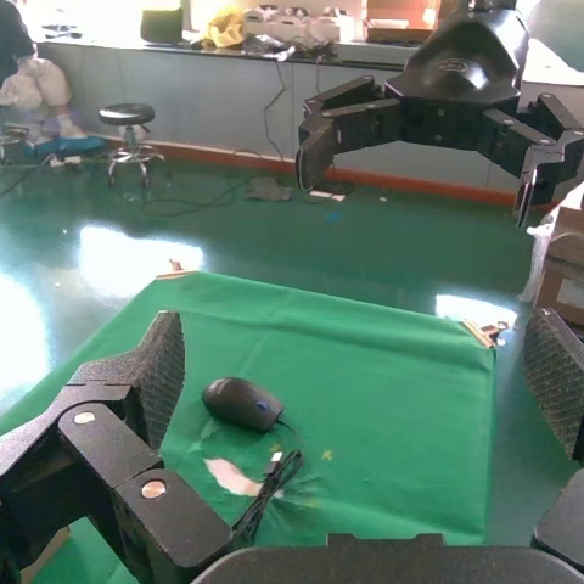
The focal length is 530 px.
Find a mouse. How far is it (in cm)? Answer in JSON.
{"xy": [241, 403], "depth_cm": 66.7}
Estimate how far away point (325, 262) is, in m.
2.85
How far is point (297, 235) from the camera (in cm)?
311.5
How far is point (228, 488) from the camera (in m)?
0.60
